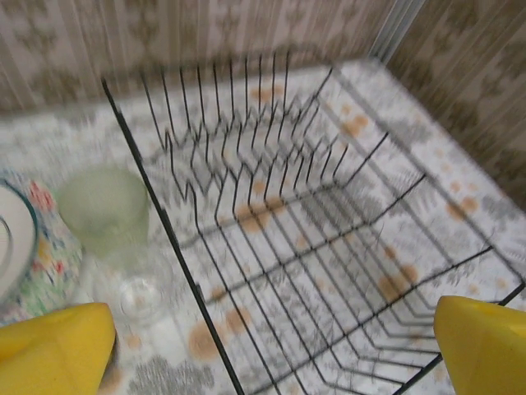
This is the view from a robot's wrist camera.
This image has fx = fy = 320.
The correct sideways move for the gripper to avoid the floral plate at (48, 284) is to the right.
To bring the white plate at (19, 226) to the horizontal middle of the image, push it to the right.
